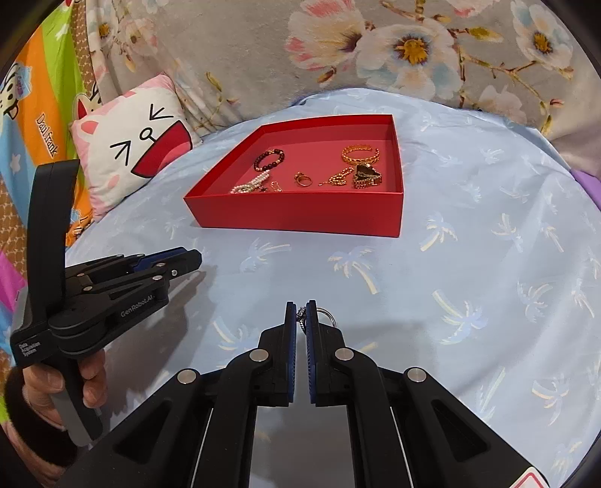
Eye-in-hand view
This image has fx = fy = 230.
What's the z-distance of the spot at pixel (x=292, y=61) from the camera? 15.0 inches
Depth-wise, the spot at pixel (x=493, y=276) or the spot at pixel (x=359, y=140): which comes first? the spot at pixel (x=493, y=276)
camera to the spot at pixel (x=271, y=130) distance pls 15.5 inches
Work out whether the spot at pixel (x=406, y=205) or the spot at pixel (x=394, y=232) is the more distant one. the spot at pixel (x=406, y=205)
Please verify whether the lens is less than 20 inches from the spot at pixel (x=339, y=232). yes
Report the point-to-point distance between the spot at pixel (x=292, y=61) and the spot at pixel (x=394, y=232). 17.7 inches
